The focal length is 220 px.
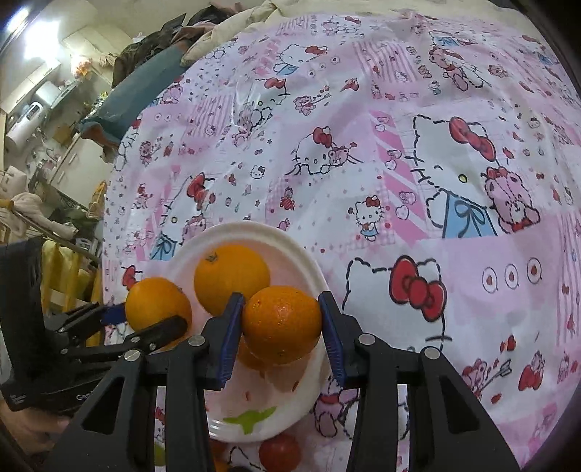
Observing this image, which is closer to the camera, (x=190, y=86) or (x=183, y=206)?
(x=183, y=206)

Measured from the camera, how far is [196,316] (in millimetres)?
210

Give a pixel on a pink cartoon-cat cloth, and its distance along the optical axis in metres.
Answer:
(399, 145), 0.178 metres

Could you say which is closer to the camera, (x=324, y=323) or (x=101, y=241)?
(x=324, y=323)

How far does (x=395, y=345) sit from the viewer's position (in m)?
0.120

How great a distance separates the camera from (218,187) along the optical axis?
25.4 cm

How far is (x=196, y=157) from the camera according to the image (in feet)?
1.058

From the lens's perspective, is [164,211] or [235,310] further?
[164,211]

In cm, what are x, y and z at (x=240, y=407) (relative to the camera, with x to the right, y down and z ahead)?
(-3.5, 14.0, 15.0)

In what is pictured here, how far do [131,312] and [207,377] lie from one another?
0.432ft

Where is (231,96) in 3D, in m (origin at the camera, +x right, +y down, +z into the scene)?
(-0.094, -0.269, 0.343)

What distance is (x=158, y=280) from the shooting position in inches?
6.63

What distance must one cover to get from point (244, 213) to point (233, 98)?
265mm

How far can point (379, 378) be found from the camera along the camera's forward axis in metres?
0.055

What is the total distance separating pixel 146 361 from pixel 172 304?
103mm

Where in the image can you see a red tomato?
(280, 452)

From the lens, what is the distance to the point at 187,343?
0.235 ft

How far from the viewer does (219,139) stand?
0.318 metres

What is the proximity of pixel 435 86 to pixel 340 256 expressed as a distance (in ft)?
0.770
